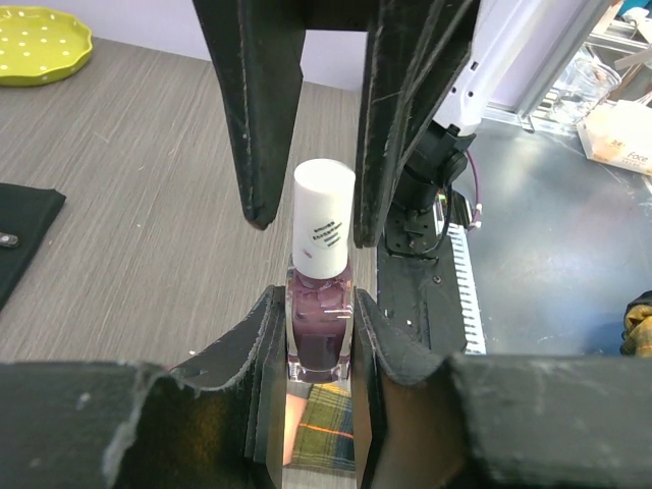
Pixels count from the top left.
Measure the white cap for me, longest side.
33 millimeters

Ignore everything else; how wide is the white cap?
15 millimeters

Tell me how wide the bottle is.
18 millimeters

